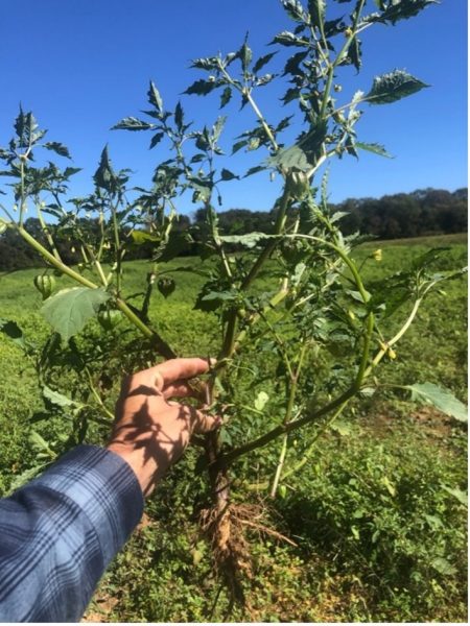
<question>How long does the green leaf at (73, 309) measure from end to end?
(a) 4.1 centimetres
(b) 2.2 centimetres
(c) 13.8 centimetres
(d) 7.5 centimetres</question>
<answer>(d) 7.5 centimetres</answer>
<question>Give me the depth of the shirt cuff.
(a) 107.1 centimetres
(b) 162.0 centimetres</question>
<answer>(a) 107.1 centimetres</answer>
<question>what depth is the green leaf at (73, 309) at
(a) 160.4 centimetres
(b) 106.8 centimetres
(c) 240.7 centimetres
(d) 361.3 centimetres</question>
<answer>(b) 106.8 centimetres</answer>
